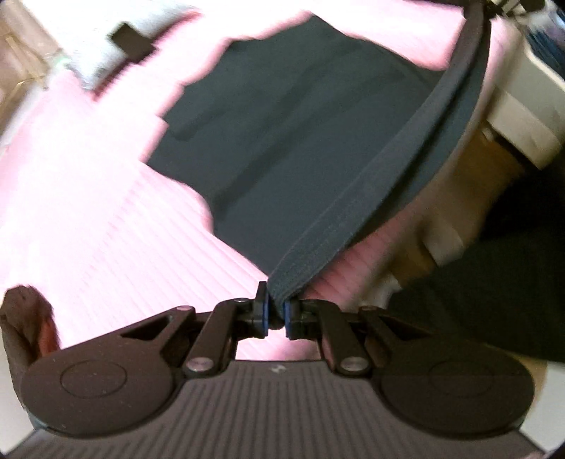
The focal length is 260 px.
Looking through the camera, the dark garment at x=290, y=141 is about 38.4 cm away.
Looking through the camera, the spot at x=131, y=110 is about 51.1 cm away.
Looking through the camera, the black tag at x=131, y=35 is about 54.3 cm away.
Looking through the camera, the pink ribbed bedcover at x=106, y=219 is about 42.1 cm away.
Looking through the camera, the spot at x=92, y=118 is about 55.3 cm away.
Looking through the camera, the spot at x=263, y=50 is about 47.7 cm away.
